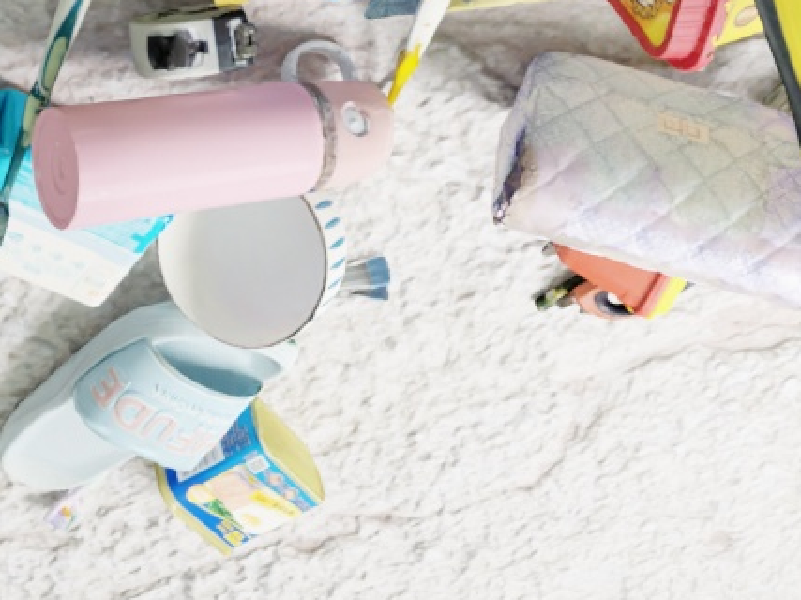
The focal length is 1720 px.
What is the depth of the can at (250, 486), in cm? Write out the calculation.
Edge pixels: (187, 525), (301, 440)
Real span across the line of sight ≈ 10.1 cm
Span in pixels = √((301 - 187)² + (525 - 440)²) = 142 px
Depth = focal length · real span / span in pixels = 1720 · 10.1 / 142 = 122.3 cm
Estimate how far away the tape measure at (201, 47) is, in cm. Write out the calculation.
Edge pixels: (130, 49), (256, 35)
Real span across the line of sight ≈ 6.9 cm
Span in pixels = √((256 - 130)² + (49 - 35)²) = 127 px
Depth = focal length · real span / span in pixels = 1720 · 6.9 / 127 = 93.4 cm
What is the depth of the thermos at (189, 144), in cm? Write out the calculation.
Edge pixels: (34, 172), (393, 128)
Real span across the line of sight ≈ 19.9 cm
Span in pixels = √((393 - 34)² + (172 - 128)²) = 362 px
Depth = focal length · real span / span in pixels = 1720 · 19.9 / 362 = 94.6 cm
